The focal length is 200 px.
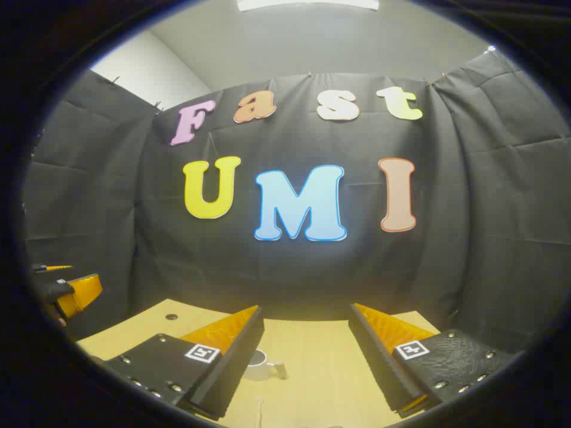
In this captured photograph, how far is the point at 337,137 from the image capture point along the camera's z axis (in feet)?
2.349

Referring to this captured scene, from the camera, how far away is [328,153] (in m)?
0.718

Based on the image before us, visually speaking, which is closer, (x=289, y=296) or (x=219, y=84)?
(x=289, y=296)

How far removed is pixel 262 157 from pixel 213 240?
457mm

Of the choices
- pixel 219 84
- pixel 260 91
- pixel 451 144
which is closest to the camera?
pixel 451 144

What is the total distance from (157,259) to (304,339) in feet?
2.786

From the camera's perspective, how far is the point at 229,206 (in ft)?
2.566

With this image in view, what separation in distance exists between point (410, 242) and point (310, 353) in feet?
1.916

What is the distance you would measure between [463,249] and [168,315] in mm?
1319

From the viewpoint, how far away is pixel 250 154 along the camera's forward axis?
2.602 ft

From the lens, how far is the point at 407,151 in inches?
25.26

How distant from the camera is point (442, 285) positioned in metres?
0.562

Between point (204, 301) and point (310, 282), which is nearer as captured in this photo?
point (310, 282)

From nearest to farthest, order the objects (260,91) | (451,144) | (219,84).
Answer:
(451,144), (260,91), (219,84)

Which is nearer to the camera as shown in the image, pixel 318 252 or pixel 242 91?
pixel 318 252

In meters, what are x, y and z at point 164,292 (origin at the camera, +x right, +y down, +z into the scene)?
(-0.689, 0.480, 0.814)

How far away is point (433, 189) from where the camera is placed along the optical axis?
59.7 cm

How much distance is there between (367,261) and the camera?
64.8 cm

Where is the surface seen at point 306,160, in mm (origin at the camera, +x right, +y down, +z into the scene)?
(79, -244, 736)

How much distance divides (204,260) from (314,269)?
49.4cm

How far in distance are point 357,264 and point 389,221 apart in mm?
223

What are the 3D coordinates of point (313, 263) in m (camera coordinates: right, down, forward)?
(0.102, 0.213, 0.690)

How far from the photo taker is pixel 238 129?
0.816 m
